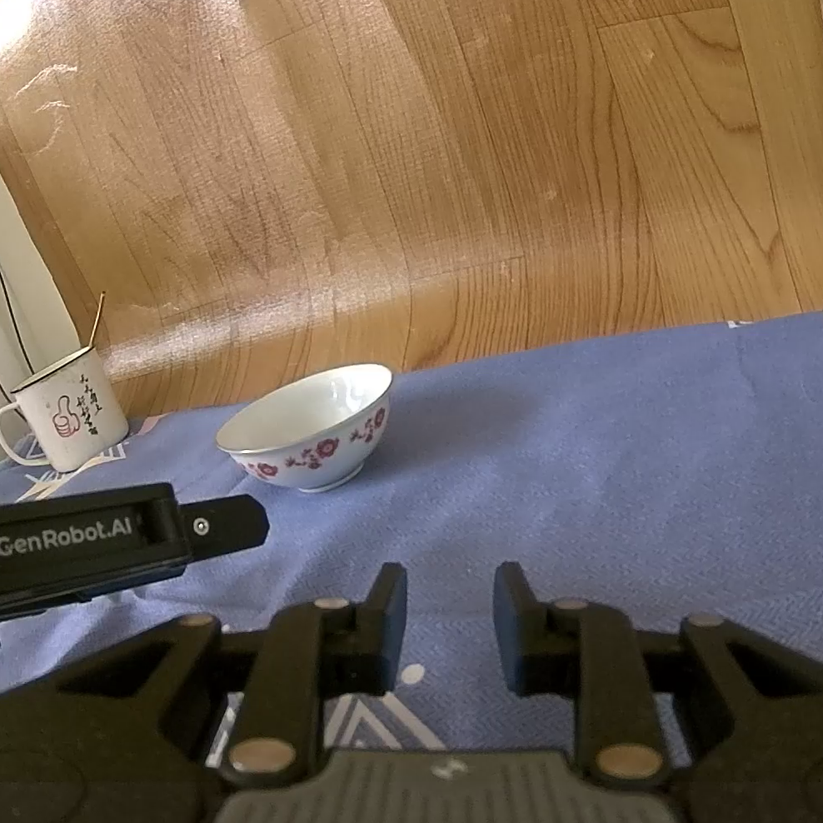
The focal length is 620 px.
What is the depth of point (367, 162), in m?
0.419
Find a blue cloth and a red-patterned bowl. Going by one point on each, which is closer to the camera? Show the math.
Blue cloth: at (742, 472), depth ≈ 20.4 cm
Red-patterned bowl: at (306, 442), depth ≈ 26.1 cm
Compare the depths: 20.4 < 26.1
Closer to the camera: blue cloth
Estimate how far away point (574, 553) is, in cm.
20.0
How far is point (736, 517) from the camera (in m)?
0.186
